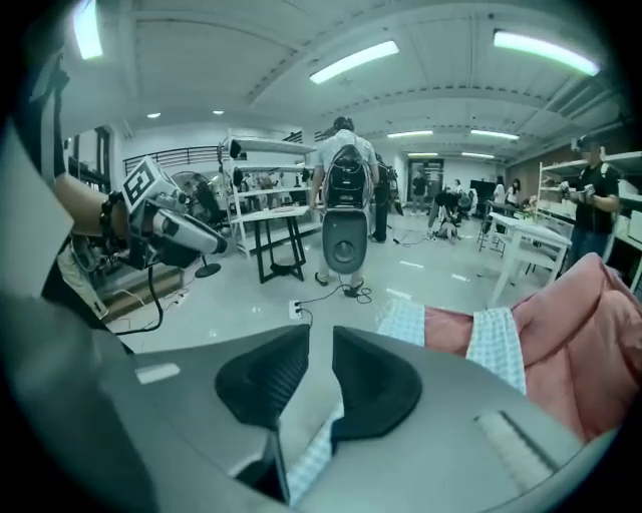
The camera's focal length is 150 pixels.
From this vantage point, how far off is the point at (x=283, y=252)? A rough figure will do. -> Close to 250 cm.
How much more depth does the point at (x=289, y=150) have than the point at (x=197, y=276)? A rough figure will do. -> 80 cm behind.
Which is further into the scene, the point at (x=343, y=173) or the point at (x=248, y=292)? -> The point at (x=248, y=292), I'd say.
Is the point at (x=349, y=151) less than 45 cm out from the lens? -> no
